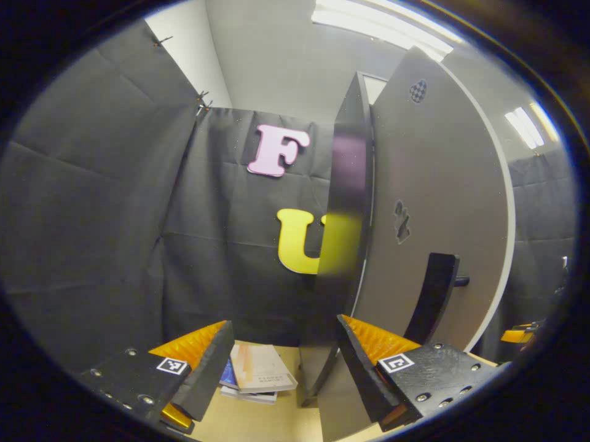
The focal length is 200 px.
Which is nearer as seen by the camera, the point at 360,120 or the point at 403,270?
the point at 403,270

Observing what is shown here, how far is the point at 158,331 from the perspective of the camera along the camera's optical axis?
2.088 ft

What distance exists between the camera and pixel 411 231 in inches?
9.17

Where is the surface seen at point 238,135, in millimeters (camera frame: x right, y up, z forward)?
(-305, 546, 975)

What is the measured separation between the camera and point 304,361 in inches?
20.52

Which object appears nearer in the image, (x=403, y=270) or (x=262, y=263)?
(x=403, y=270)

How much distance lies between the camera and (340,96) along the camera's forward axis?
6.830 feet

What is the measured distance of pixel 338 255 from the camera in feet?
1.536

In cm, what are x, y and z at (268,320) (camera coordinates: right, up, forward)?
(-12.0, -56.7, 85.9)

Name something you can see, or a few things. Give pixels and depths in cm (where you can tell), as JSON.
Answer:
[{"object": "tabletop", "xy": [252, 420]}, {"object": "shoe cabinet", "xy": [346, 209], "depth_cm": 46.7}]

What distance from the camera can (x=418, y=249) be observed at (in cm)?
20.9

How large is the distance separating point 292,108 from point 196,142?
2206 mm

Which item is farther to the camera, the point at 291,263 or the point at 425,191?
the point at 291,263

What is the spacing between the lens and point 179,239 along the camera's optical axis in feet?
2.633

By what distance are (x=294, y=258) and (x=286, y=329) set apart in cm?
43.5

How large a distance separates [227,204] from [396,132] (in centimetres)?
80.8

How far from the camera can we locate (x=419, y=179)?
0.733ft

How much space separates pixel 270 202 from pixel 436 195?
82.8 cm
